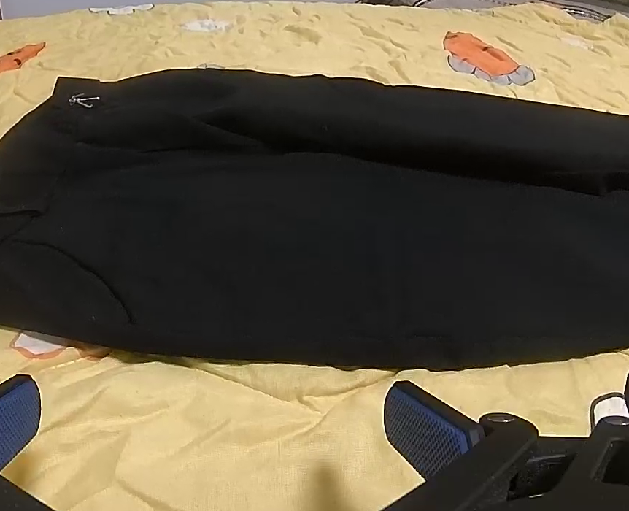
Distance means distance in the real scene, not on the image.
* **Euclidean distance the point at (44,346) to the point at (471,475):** 19.1 centimeters
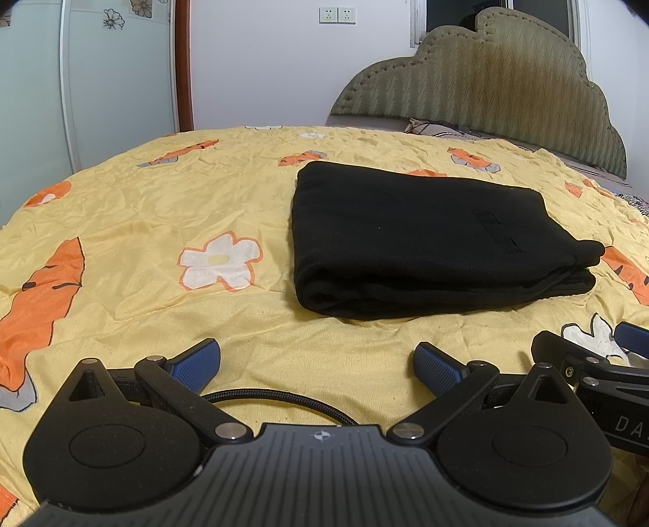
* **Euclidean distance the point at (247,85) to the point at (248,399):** 150.1 centimeters
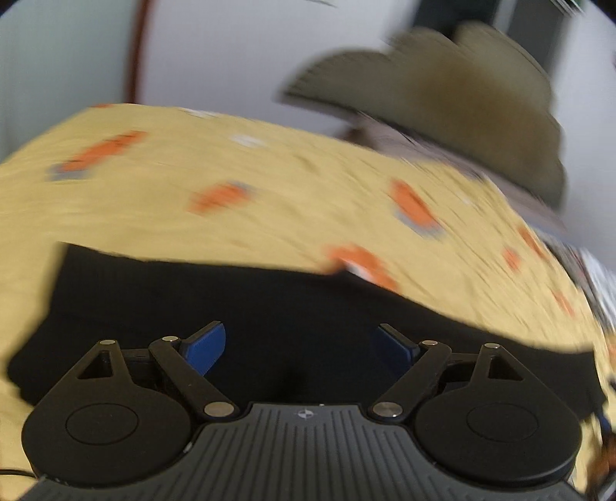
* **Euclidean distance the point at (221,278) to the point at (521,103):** 173.9 centimeters
